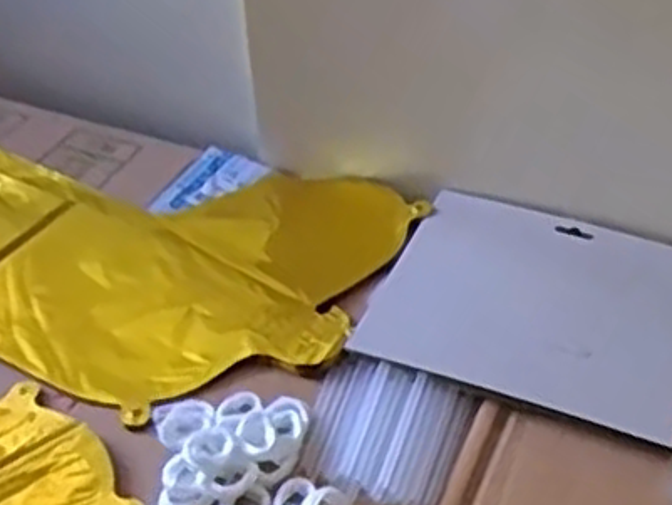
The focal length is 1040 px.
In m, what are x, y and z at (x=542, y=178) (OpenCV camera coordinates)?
(0.140, -0.050, 0.697)

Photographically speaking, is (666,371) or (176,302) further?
(176,302)

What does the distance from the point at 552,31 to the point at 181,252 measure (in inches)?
10.85

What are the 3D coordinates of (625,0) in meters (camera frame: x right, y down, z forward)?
(0.183, -0.158, 0.649)

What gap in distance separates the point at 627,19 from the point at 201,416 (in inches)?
14.17

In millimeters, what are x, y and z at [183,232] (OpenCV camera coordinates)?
(-98, -12, 702)

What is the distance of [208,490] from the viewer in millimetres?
529

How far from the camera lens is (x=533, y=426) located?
567mm

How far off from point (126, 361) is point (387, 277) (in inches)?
6.46

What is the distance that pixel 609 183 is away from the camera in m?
0.690

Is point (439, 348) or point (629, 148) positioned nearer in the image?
point (439, 348)

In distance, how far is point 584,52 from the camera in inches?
26.30

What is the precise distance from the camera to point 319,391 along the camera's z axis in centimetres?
58.7

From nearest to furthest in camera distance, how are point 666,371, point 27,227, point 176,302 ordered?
point 666,371 → point 176,302 → point 27,227

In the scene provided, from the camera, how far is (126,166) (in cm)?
77.2

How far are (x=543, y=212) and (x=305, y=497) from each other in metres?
0.276

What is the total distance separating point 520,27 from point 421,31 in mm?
64

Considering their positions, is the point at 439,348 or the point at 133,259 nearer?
the point at 439,348

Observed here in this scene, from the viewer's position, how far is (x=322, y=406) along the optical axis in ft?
1.891

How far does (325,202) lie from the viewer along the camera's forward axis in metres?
0.723

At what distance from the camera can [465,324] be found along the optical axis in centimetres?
61.0

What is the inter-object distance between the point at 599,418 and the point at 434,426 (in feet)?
0.300

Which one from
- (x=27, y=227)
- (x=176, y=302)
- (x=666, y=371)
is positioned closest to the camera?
(x=666, y=371)
